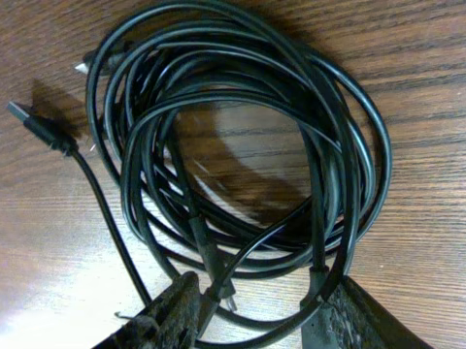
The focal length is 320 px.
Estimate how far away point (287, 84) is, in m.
0.095
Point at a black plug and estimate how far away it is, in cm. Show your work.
Position in the image: (40, 125)
Opposite edges: (12, 102), (72, 151)
Apparent size = √((72 − 12)² + (151 − 102)²) = 77 px
Physical size ≈ 3.5 cm
Distance = focal length × physical size / apparent size = 320 × 3.5 / 77 = 14.5 cm
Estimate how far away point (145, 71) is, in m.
0.108
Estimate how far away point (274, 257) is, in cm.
14.1
